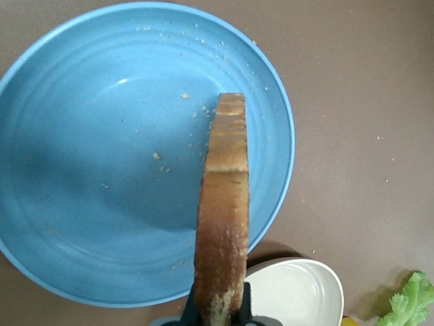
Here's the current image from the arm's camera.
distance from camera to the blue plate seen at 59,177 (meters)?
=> approx. 0.214 m
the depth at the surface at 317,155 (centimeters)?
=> approx. 31.5 cm
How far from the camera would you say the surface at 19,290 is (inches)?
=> approx. 9.2 in
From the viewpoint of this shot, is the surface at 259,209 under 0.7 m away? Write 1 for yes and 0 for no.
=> 1
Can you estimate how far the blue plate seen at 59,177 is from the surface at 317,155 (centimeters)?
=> approx. 21.4 cm
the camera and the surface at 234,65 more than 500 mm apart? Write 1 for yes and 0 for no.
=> 0
